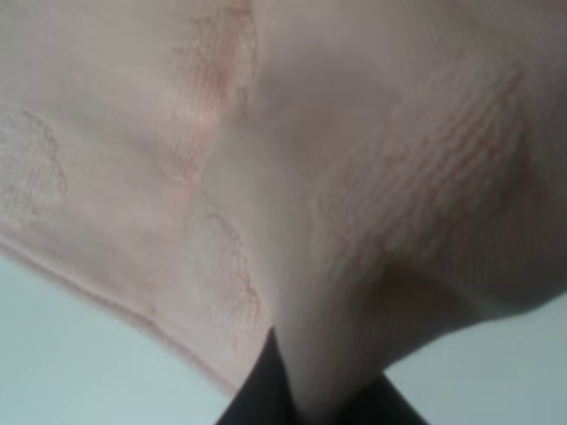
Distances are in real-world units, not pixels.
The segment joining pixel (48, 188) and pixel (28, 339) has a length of 0.06 m.
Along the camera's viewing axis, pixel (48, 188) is 0.17 m out.
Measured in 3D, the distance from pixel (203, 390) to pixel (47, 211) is 0.08 m.
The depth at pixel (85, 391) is 0.19 m.
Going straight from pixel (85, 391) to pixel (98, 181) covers 0.07 m.
